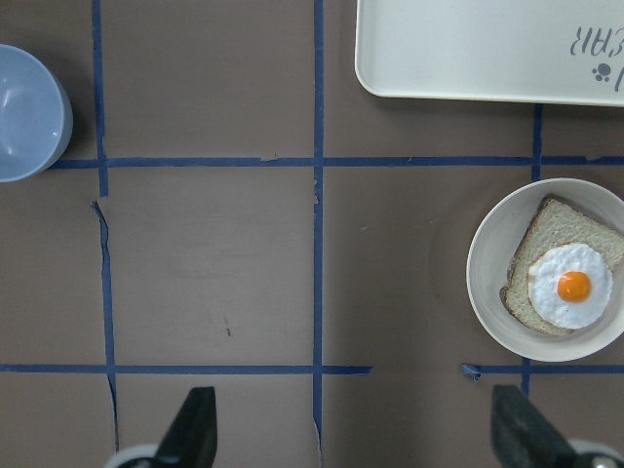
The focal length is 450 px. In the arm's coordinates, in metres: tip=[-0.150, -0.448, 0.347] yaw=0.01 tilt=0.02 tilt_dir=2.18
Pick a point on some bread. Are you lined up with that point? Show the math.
Bread: pixel (558, 224)
Where the gripper would land: (329, 258)
Offset right in the image ≈ 0.246 m
Offset up in the image ≈ 0.038 m
Image right, in the arm's axes = (cos(yaw), sin(yaw)) = (cos(0.01), sin(0.01)) = (1.000, 0.010)
Image up, in the arm's axes = (-sin(yaw), cos(yaw)) = (-0.010, 1.000)
Move = offset right × image right + offset up × image up = 0.246 × (1.000, 0.010) + 0.038 × (-0.010, 1.000) = (0.246, 0.040) m
Target = tip + move = (-0.150, -0.448) + (0.246, 0.040) = (0.096, -0.408) m
Length of the move = √(0.246² + 0.040²) = 0.249 m
Lined up (within 0.02 m)? 0.249 ≥ 0.02, so no
